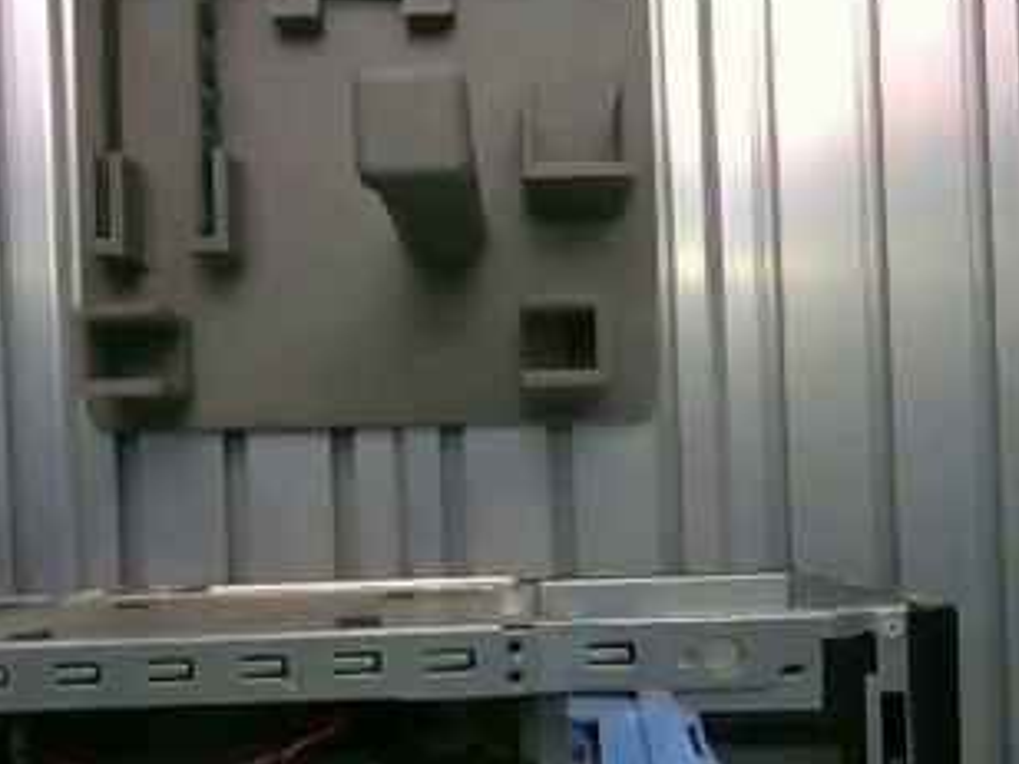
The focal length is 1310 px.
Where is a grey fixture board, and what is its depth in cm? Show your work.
Pixel: (451, 272)
Endpoints: (82, 126), (650, 111)
Apparent size = √((650 - 82)² + (126 - 111)²) = 568 px
Actual size ≈ 20.1 cm
Distance from the camera = focal length × actual size / apparent size = 1310 × 20.1 / 568 = 46.4 cm
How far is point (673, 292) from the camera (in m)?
0.480
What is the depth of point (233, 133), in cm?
46.8
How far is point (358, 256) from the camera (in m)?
0.470
